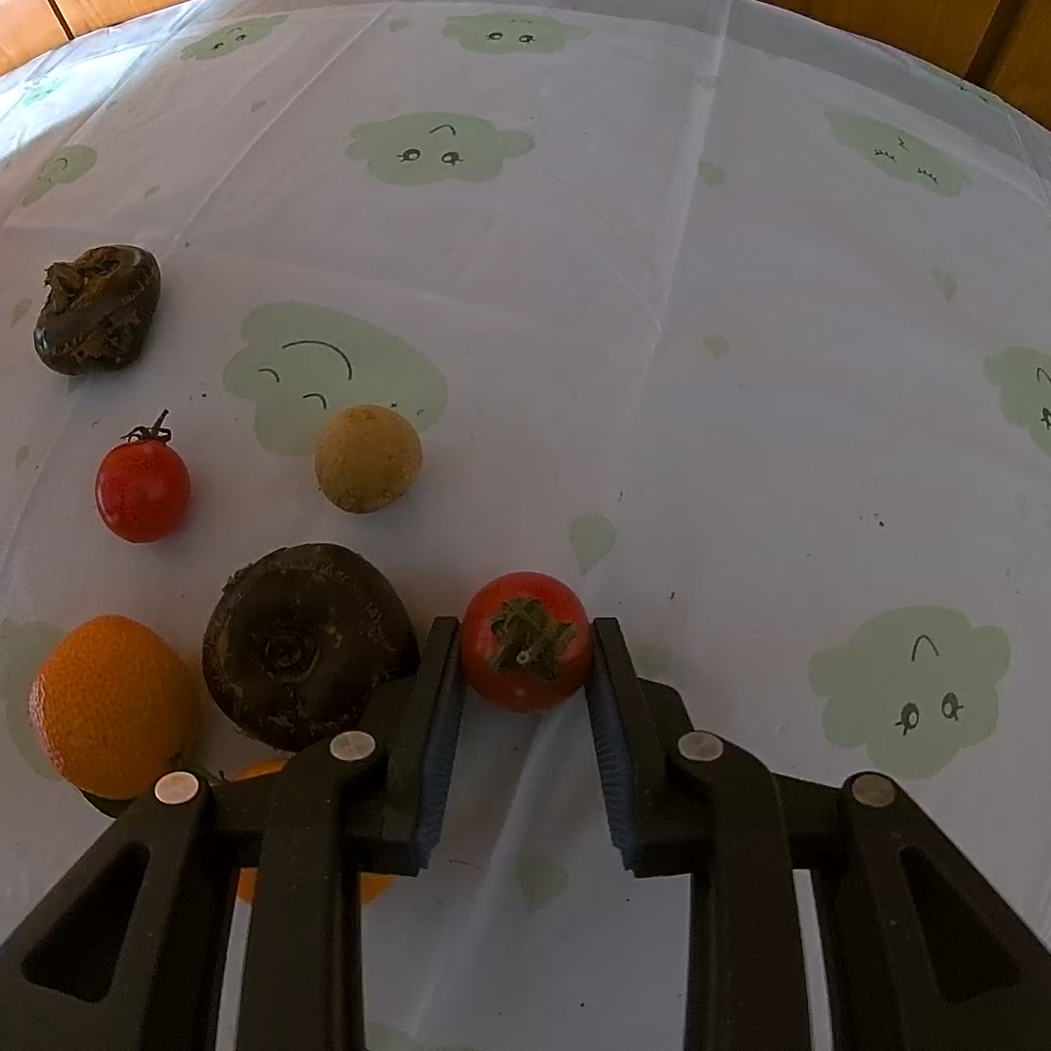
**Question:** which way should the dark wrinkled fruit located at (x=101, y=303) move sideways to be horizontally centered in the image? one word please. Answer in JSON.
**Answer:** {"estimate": "right"}

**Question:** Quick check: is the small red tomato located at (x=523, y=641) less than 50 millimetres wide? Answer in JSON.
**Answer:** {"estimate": true}

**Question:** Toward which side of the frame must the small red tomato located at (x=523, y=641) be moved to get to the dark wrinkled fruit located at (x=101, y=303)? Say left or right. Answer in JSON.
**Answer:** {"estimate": "left"}

